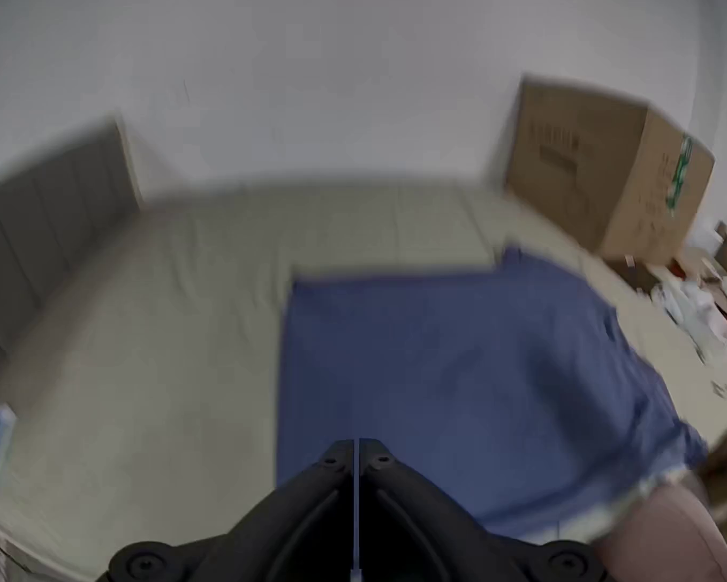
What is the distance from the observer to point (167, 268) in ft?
1.750

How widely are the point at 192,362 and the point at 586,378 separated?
566mm

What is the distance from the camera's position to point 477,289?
1.658 ft

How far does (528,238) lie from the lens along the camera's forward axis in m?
0.693

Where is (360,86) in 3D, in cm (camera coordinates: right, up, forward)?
(-0.5, 71.0, 90.9)

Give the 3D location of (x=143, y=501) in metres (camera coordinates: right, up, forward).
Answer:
(-0.236, -0.220, 0.214)

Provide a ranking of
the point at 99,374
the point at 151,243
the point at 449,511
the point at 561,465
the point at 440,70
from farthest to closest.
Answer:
the point at 440,70
the point at 151,243
the point at 99,374
the point at 561,465
the point at 449,511

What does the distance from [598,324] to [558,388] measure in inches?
7.83

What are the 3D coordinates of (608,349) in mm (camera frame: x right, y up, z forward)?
(422, -89, 407)

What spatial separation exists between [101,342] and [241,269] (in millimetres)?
284

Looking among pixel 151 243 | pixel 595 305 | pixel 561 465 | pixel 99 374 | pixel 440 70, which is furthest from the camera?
pixel 440 70

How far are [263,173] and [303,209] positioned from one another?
37.7cm

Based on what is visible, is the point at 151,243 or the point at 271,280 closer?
the point at 271,280

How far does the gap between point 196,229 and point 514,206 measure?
0.893 metres

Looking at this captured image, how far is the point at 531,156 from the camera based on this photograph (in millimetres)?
1010

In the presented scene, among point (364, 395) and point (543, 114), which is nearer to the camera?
point (364, 395)

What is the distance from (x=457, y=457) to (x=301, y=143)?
1071mm

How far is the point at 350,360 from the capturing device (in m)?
0.382

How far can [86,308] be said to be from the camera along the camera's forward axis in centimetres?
43.3

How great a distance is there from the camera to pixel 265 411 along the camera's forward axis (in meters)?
0.320

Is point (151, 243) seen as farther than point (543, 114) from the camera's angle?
No

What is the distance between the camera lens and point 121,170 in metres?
0.792

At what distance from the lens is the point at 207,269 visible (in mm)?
528
